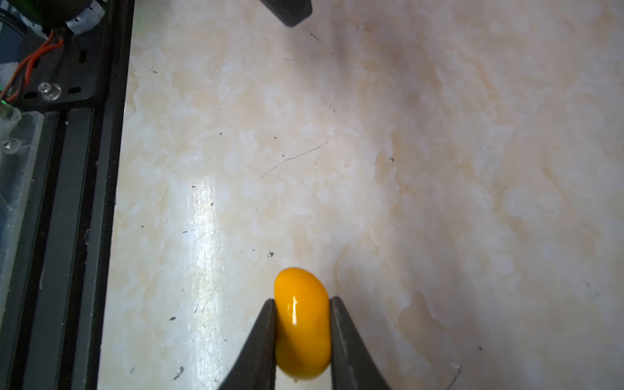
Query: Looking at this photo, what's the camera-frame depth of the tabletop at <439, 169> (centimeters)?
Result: Its depth is about 18.8 centimeters.
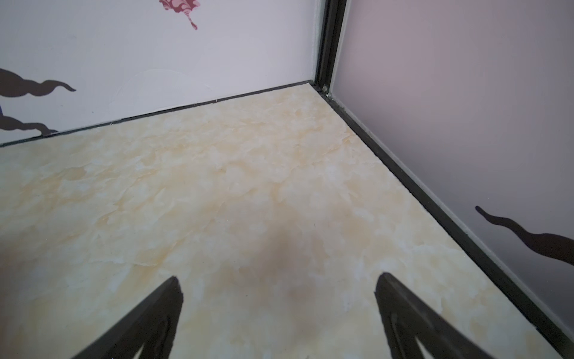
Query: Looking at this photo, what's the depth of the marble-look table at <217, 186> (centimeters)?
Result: Its depth is about 28.5 centimeters.
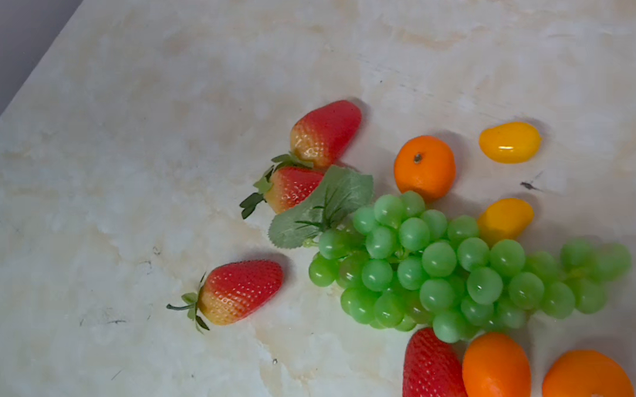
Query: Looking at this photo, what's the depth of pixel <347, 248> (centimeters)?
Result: Its depth is about 24.7 centimeters.
